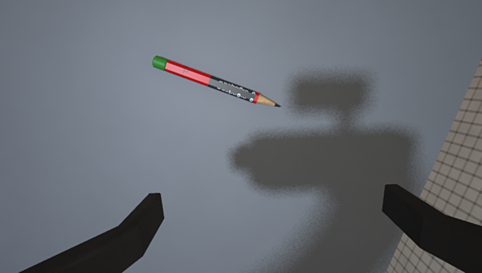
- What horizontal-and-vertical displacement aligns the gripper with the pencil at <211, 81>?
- left: 4.3 cm, up: 5.1 cm
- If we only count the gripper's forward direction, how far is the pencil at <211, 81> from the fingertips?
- 12.1 cm
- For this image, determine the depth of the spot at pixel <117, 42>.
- 21.3 cm
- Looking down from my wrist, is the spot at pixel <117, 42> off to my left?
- yes
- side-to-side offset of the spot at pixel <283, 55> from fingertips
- right: 2.4 cm
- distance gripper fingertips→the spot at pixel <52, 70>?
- 23.9 cm
